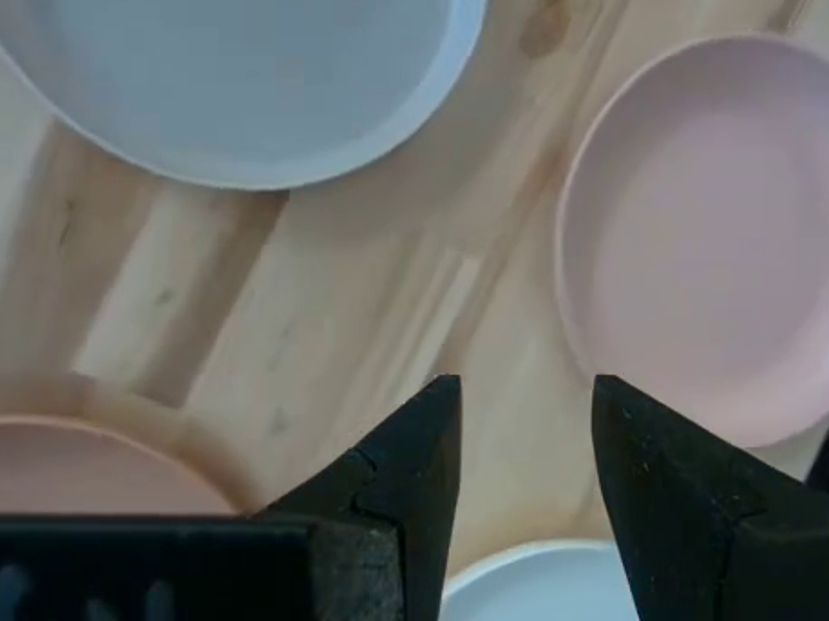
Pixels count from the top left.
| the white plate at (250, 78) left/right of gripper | Left |
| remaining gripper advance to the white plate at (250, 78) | 15.5 cm |
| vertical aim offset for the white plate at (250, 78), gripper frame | Up 5.9 cm |
